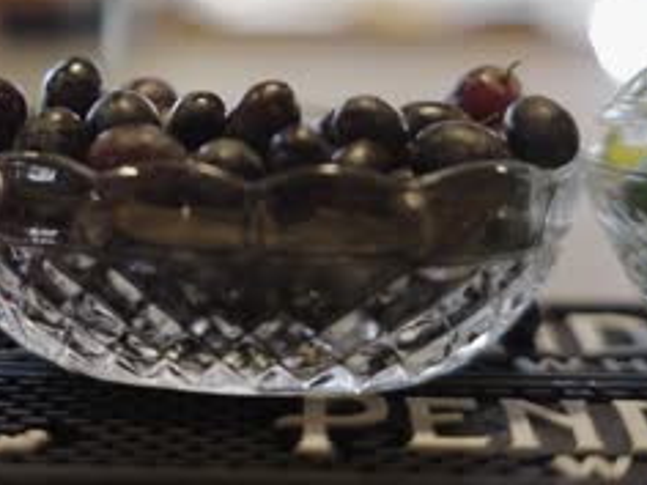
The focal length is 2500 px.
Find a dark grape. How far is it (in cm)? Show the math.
Location: (132, 146)
Edges: (89, 152), (179, 143)
Size in the image = √((179 − 89)² + (152 − 143)²) = 90 px
Physical size ≈ 2.3 cm
Distance = focal length × physical size / size in the image = 2500 × 2.3 / 90 = 63.9 cm
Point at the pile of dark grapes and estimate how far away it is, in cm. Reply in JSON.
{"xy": [259, 124], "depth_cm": 65.4}
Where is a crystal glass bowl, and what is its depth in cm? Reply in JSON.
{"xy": [242, 267], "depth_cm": 62.5}
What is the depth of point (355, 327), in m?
0.635
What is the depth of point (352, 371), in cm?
64.7
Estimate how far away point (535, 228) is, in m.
0.645
